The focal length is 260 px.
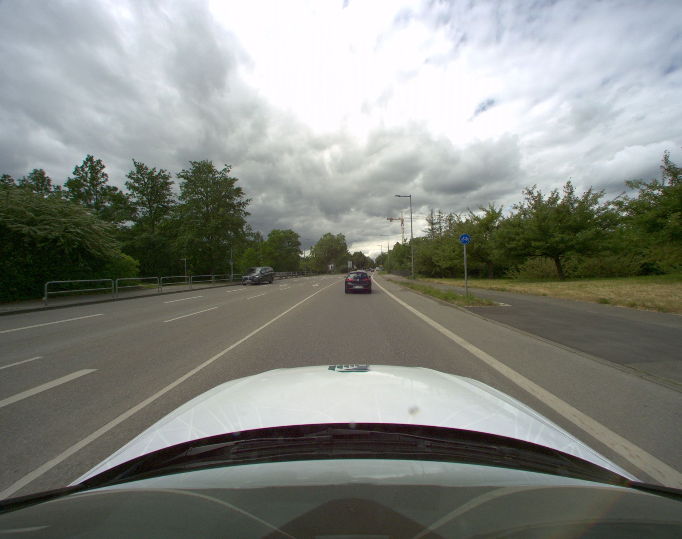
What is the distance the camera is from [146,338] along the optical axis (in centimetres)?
580

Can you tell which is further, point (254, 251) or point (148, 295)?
point (254, 251)

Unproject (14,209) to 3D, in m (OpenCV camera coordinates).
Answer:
(-16.25, -2.81, 12.53)

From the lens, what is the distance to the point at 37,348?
198 inches

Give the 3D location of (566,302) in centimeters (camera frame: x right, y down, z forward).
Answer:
(786, 121, 908)

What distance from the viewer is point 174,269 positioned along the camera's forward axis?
35.9 metres

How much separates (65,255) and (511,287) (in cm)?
2574

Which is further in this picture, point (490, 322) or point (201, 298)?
point (201, 298)

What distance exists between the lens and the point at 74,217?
46.9 ft

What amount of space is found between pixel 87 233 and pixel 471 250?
90.8 feet

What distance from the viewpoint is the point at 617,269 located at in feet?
82.9

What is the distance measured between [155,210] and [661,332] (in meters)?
41.8

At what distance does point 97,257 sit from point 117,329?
1408 cm

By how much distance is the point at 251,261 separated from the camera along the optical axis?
193 feet

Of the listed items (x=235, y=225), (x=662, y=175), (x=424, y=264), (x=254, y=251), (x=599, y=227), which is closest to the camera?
(x=662, y=175)

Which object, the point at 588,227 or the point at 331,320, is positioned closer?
the point at 331,320

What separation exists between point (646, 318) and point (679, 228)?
6.60 metres

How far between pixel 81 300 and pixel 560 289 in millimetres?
22458

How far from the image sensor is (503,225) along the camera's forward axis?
17.4 m

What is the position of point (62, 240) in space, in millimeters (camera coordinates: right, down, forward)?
(-14968, -1431, 13472)

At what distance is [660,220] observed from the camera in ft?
31.4

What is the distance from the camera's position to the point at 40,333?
624cm

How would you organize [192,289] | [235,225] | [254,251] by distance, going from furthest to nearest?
[254,251] → [235,225] → [192,289]
